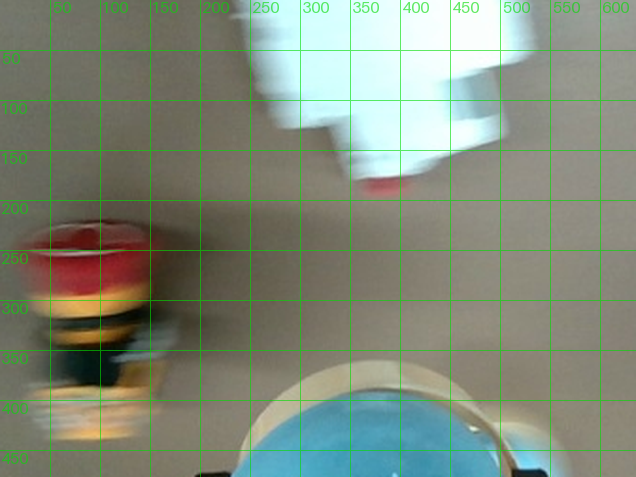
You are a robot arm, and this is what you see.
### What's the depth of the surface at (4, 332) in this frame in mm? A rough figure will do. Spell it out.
three hundred three millimetres

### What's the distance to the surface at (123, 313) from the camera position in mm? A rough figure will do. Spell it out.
two hundred seventy-five millimetres

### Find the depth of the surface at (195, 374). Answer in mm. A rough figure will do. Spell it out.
three hundred six millimetres

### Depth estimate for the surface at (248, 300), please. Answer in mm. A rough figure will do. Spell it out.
two hundred ninety-four millimetres

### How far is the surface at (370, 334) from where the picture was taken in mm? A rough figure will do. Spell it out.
two hundred ninety-six millimetres

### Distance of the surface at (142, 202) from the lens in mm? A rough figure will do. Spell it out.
two hundred eighty-two millimetres

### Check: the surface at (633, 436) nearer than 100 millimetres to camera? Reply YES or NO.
NO

